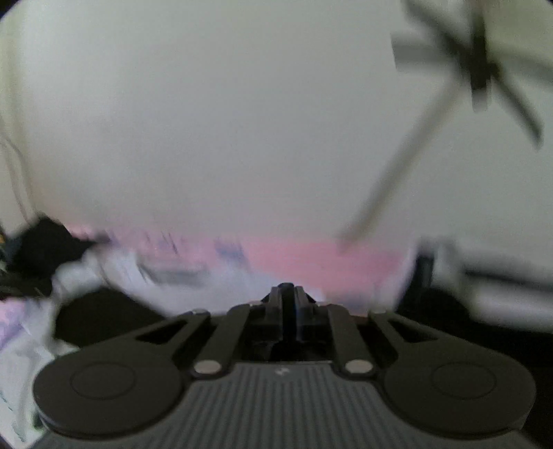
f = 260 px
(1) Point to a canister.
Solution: not in frame
(2) Locate a white cloth with one point.
Solution: (x=114, y=266)
(3) Locate a pink sheet and estimate the distance from the camera (centimetres).
Solution: (x=297, y=257), 33.2 cm
(4) At what distance from the camera does the point at (x=475, y=229) appear?
Solution: 25.2 cm
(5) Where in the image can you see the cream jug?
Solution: no cream jug in view
(6) Can you tell how far the wall at pixel (x=357, y=103) is from the camera?
Solution: 22.3 cm
(7) Estimate the camera's range to the point at (x=65, y=238).
Solution: 39.2 cm
